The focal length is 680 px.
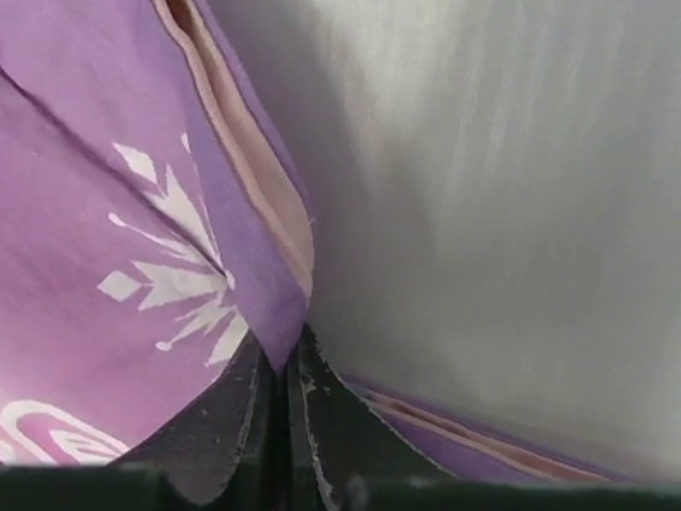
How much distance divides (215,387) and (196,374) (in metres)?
0.052

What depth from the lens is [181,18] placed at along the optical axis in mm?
115

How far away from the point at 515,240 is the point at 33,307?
0.116 m

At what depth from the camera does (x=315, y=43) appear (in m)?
0.110

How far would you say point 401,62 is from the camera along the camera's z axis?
0.106 meters

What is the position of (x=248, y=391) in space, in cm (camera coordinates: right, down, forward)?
(-1.4, 2.0, 10.0)

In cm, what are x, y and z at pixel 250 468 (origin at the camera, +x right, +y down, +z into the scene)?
(-1.0, 2.3, 7.4)

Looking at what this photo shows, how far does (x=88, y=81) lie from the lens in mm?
129

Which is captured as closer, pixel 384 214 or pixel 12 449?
pixel 384 214

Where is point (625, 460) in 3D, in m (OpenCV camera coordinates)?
(0.050, 0.036, 0.122)

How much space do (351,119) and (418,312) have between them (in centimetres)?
3.8

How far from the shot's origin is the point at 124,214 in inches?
5.51

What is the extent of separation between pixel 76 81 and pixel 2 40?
2.1cm

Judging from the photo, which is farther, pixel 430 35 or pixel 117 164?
pixel 117 164

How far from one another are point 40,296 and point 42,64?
58 mm

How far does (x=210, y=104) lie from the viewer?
118mm

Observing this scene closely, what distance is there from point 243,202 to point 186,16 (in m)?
0.034

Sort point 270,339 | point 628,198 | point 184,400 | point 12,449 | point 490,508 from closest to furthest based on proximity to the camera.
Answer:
point 490,508
point 628,198
point 270,339
point 184,400
point 12,449

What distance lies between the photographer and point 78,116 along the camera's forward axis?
5.29 inches

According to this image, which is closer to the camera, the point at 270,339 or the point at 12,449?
the point at 270,339

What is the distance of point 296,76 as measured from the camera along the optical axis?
0.114 metres

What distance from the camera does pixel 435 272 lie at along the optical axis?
0.396 feet

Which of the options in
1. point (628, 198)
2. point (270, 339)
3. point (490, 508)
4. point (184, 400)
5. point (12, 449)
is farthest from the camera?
point (12, 449)
